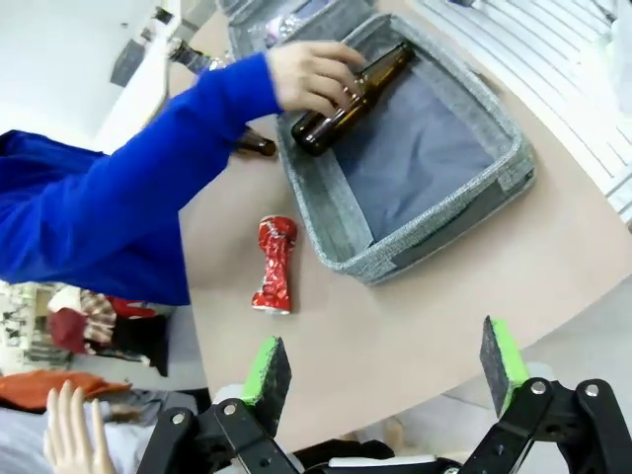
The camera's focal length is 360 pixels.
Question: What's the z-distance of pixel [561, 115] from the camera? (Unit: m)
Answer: Estimated at 0.403 m.

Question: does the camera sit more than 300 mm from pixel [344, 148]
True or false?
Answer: True

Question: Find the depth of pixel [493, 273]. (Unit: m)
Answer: 0.314 m from the camera.

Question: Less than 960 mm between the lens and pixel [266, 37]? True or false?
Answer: True

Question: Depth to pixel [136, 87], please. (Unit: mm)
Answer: The camera is 1209 mm from pixel [136, 87].

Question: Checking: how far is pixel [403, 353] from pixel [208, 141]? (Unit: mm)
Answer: The distance is about 307 mm.

